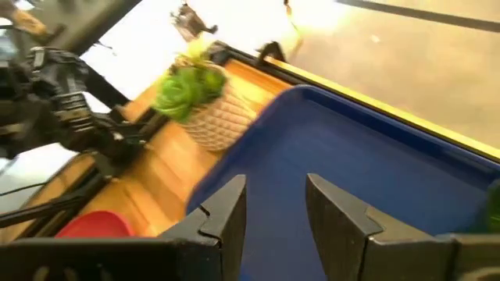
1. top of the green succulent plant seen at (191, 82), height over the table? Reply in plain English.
It reaches 6.3 in.
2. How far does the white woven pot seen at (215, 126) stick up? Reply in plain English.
I'd say 5.0 in.
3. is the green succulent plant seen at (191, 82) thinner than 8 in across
Yes
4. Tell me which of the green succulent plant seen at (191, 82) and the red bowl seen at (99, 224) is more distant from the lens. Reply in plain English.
It would be the red bowl.
